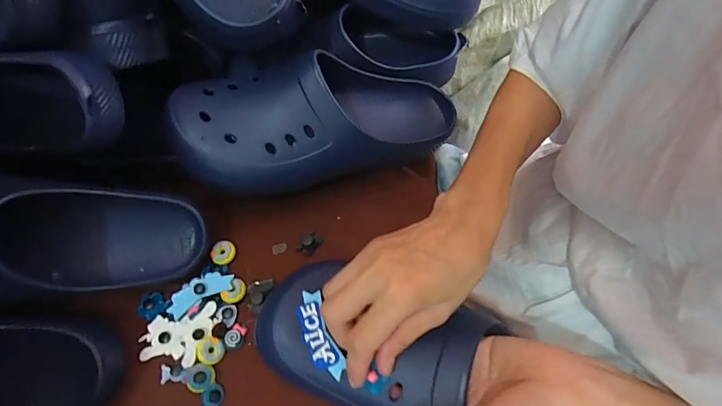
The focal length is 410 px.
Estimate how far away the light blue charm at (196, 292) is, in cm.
38.8
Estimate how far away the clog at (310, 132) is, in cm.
41.1
